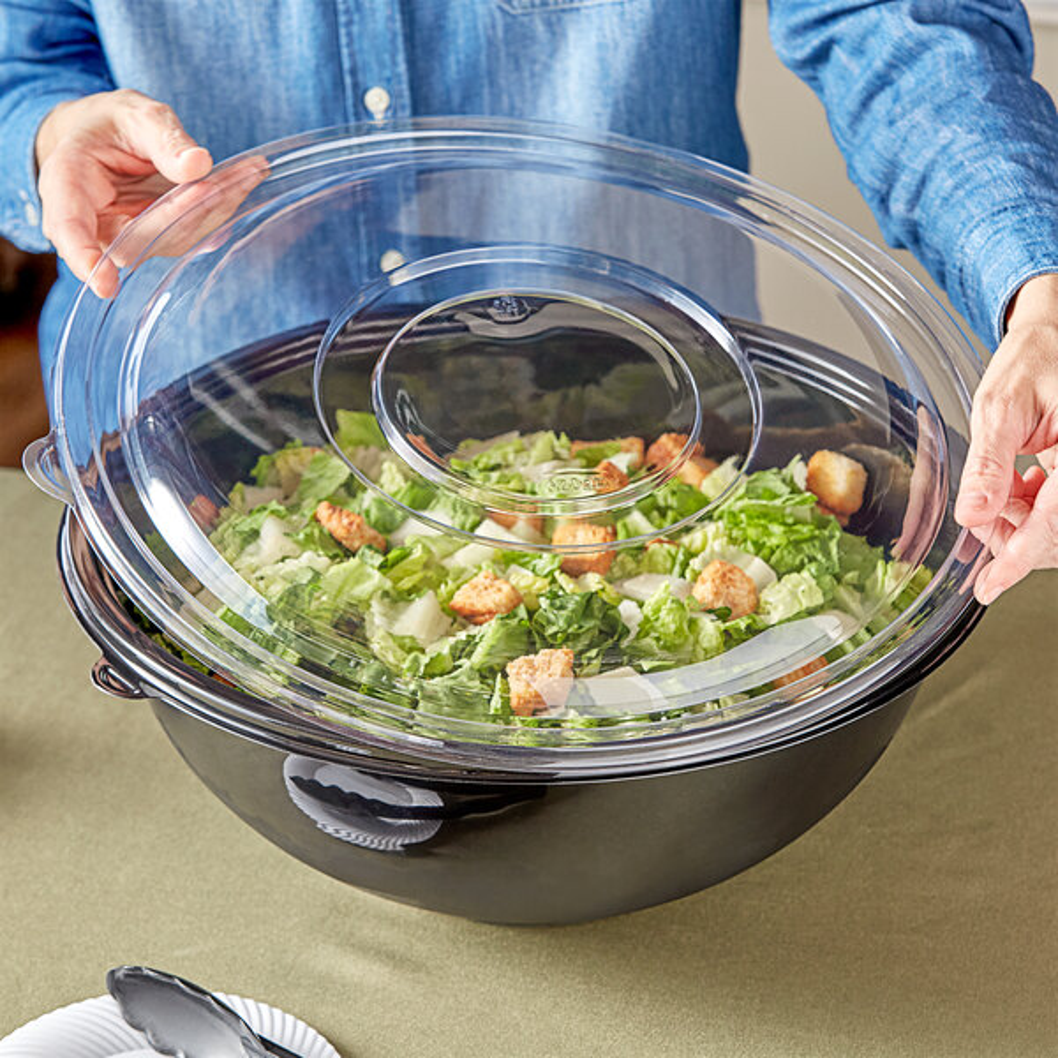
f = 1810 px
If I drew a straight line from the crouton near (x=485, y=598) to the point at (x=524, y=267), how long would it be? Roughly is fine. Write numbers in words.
Twenty centimetres
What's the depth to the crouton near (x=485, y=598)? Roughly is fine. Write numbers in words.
Seventy-four centimetres
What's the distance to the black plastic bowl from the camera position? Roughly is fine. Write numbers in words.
Seventy centimetres
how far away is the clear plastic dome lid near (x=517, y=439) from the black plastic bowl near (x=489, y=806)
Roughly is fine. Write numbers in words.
Eighteen centimetres
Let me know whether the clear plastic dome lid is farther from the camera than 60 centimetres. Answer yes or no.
Yes
